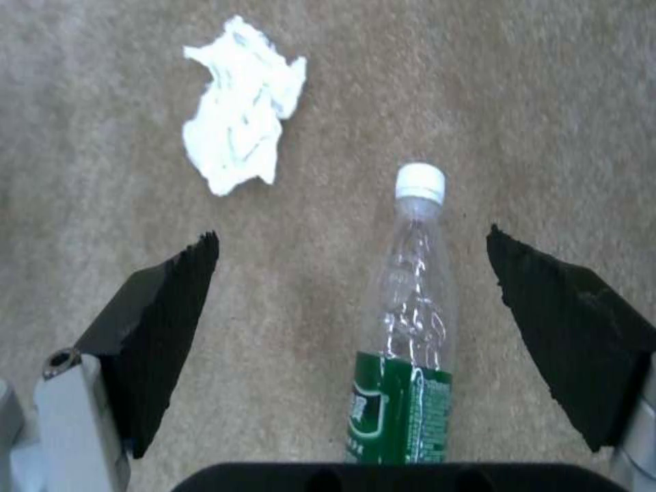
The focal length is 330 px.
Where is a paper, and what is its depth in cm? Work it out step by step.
Location: (238, 130)
Edges: (197, 105), (296, 107)
Size in pixels = sqrt((296 - 197)^2 + (107 - 105)^2) = 99 px
Real size ≈ 8.3 cm
Distance from the camera = focal length * real size / size in pixels = 330 * 8.3 / 99 = 27.7 cm
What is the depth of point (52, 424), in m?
0.061
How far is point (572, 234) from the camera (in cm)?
22.0
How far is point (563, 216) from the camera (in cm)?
22.3
